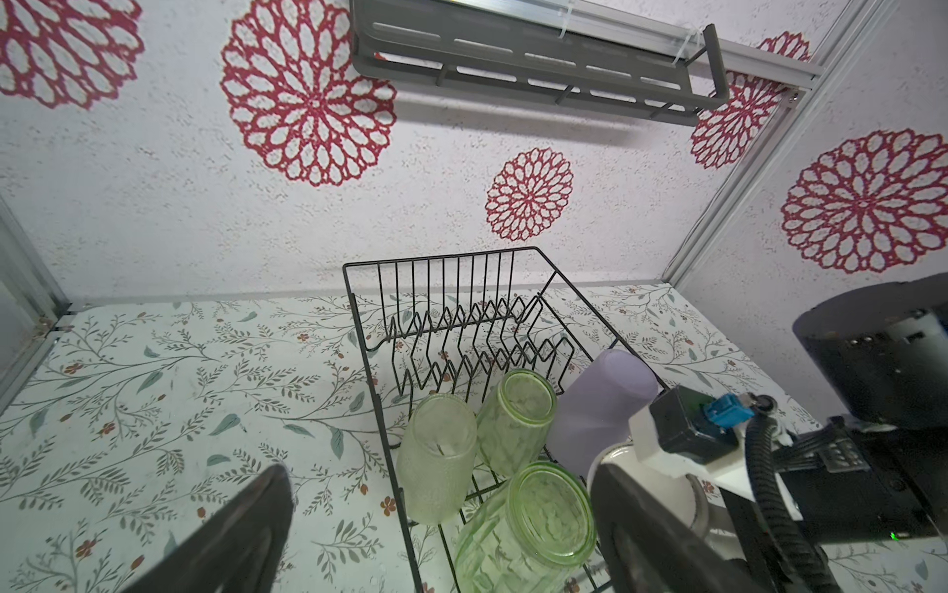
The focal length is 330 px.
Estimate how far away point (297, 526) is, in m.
0.33
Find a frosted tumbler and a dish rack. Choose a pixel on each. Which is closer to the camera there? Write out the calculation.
Frosted tumbler: pixel (436, 451), depth ≈ 26.5 cm
Dish rack: pixel (462, 317), depth ≈ 58.9 cm
Depths: 26.5 < 58.9
Closer: frosted tumbler
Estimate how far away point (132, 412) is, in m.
0.38
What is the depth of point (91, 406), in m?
0.38
